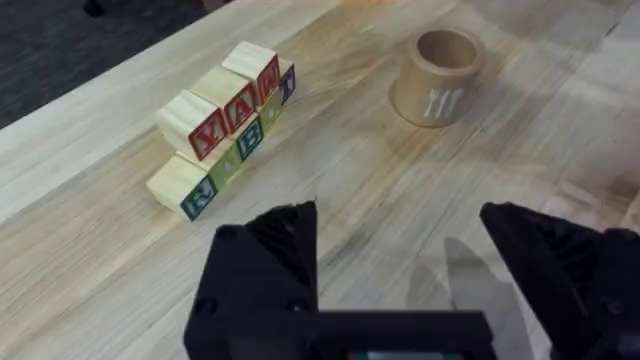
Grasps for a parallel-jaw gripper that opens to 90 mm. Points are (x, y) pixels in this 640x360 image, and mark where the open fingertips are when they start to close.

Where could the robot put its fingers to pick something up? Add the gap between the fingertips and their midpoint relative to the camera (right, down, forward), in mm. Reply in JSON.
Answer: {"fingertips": [[388, 66], [486, 94]], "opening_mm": 82, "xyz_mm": [97, -85, 298]}

